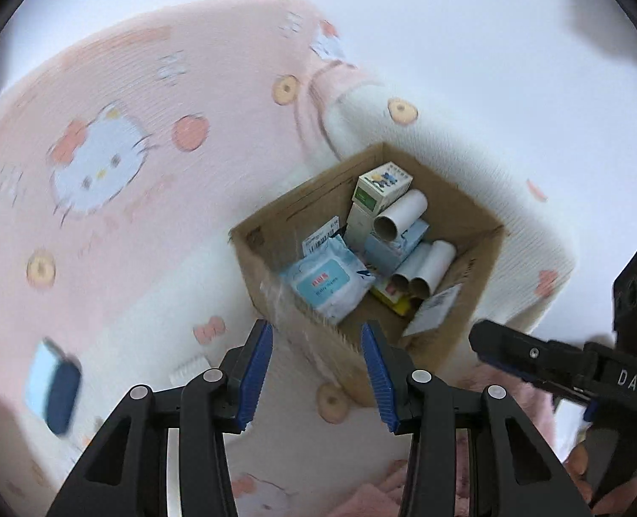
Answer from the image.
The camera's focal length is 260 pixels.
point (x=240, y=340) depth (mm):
386
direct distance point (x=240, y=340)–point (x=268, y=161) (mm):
364
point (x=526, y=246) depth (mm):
335
